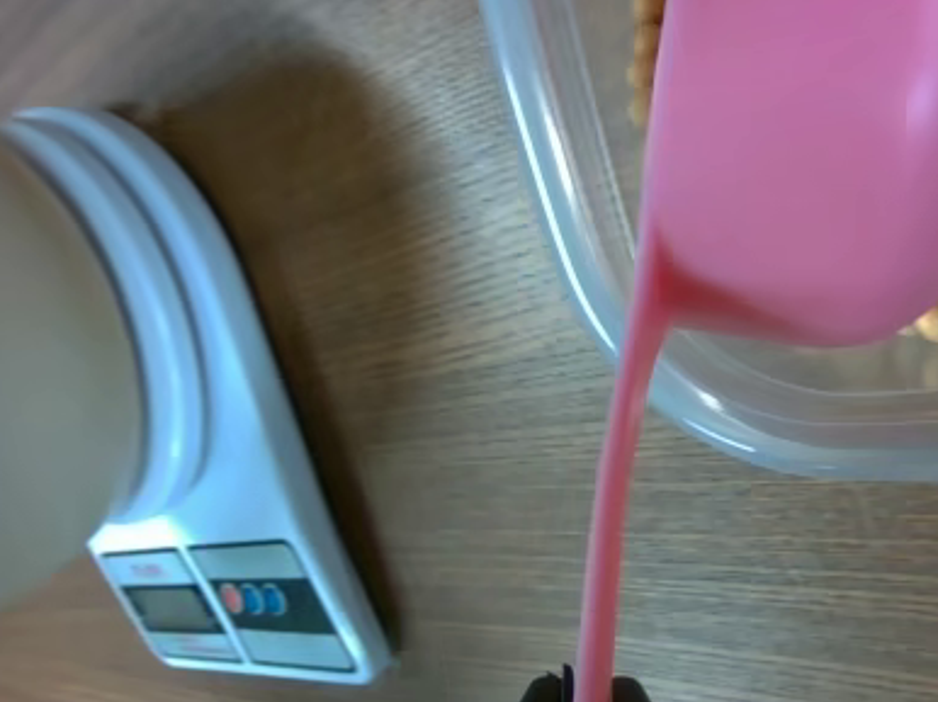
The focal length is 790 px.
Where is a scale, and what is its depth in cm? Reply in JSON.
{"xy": [219, 552], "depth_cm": 28.6}
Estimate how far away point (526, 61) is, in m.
0.11
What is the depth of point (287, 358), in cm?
26.6
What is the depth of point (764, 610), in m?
0.20
